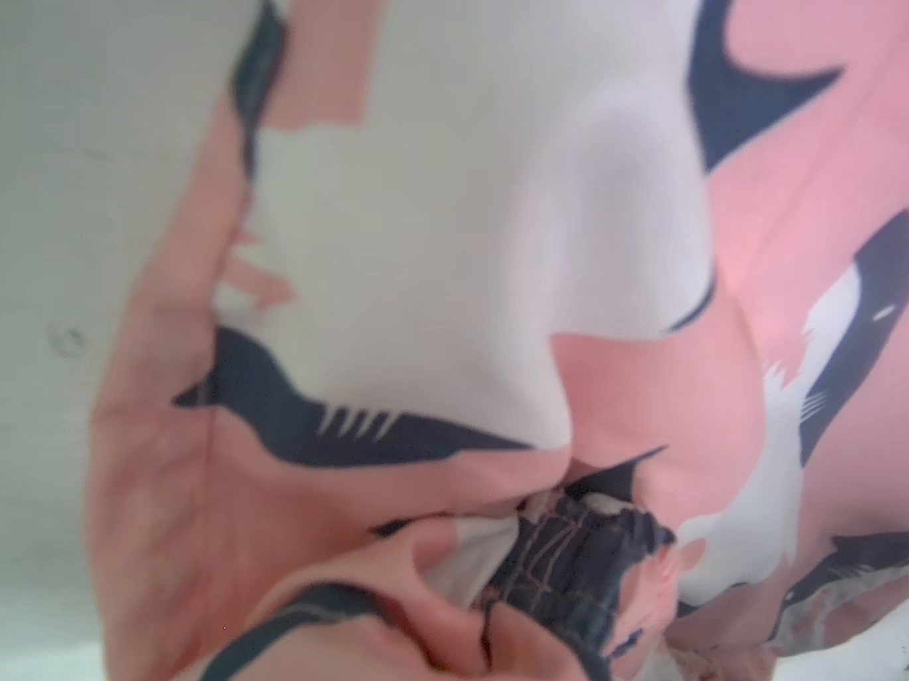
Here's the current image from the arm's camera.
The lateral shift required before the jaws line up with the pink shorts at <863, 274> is 9 centimetres to the right.
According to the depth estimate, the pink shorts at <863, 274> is 10 centimetres from the camera.
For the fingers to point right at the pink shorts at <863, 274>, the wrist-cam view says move up.
